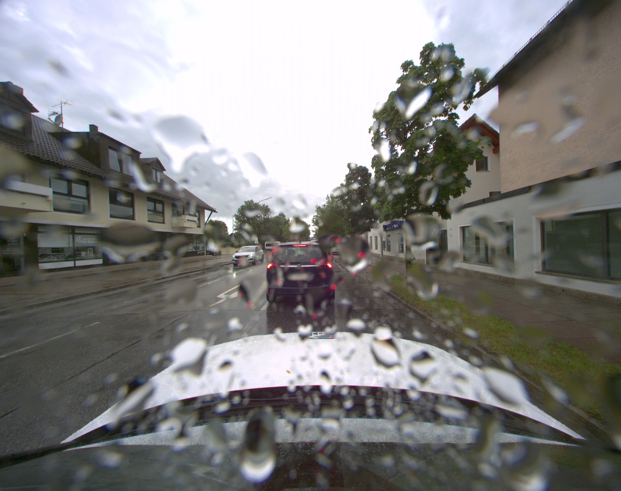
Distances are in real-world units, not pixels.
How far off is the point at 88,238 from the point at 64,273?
324cm

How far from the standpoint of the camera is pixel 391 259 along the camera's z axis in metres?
21.3

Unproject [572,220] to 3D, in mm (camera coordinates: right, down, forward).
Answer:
(9484, -869, 8567)

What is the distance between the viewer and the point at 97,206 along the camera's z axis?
15486 millimetres

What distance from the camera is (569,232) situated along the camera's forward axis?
28.4ft

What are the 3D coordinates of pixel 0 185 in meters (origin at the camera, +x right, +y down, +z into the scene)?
(-13.27, -2.44, 9.80)

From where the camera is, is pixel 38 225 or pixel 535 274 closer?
pixel 535 274

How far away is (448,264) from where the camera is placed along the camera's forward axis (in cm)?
1141

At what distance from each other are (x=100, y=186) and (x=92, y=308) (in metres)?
14.0

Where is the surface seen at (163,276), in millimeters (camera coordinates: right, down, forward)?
(-8414, 1742, 12889)

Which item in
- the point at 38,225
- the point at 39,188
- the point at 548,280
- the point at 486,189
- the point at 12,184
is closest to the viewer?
the point at 548,280

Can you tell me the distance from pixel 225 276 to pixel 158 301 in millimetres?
5051

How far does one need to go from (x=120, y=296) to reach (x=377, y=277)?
899cm

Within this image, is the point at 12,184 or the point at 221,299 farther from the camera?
the point at 12,184

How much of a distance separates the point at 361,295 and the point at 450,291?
12362 mm

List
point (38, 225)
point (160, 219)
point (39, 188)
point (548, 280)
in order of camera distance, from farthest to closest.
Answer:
1. point (160, 219)
2. point (38, 225)
3. point (39, 188)
4. point (548, 280)

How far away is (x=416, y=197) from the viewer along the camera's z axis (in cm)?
658

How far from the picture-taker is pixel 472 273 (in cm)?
957

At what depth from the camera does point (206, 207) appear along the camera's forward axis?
28.2 metres

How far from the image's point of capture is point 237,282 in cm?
972

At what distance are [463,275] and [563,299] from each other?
4.33 meters

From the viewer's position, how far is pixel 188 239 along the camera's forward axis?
2929 centimetres

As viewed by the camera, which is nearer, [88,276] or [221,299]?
[221,299]
